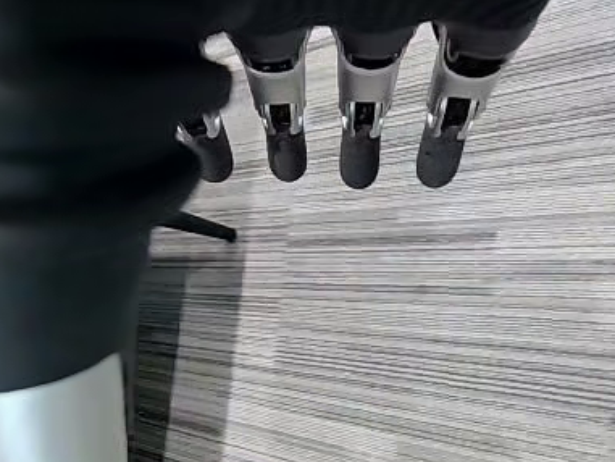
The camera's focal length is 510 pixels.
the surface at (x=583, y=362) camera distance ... 55 cm
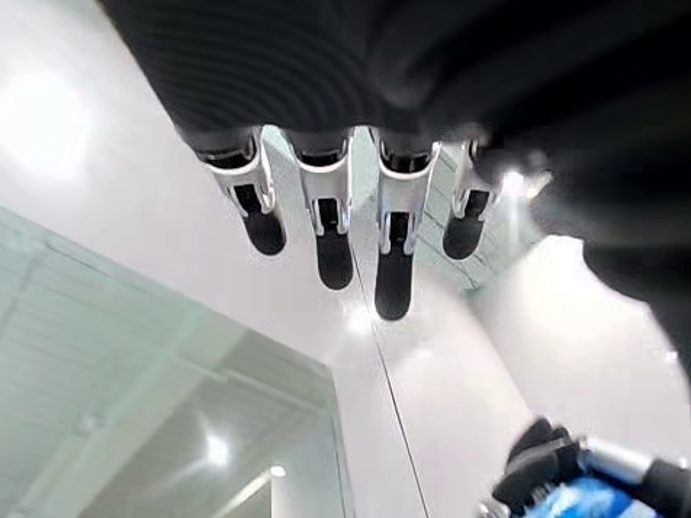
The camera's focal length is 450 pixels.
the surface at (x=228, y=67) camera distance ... 7 cm
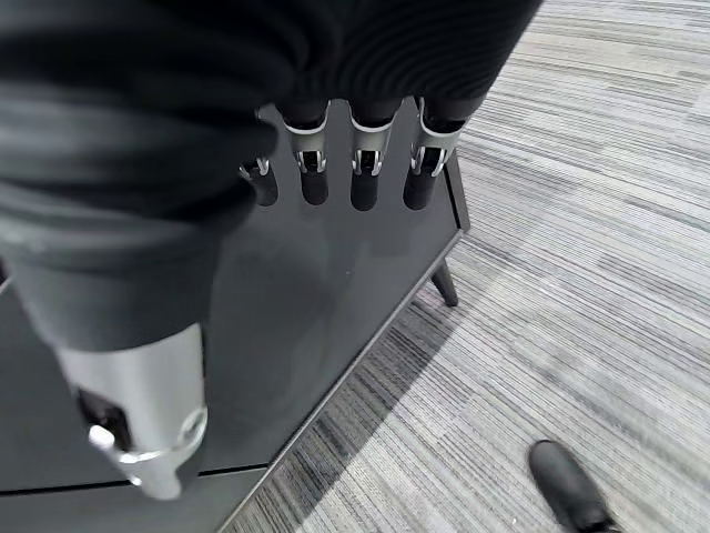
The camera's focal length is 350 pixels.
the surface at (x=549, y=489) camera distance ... 47 cm
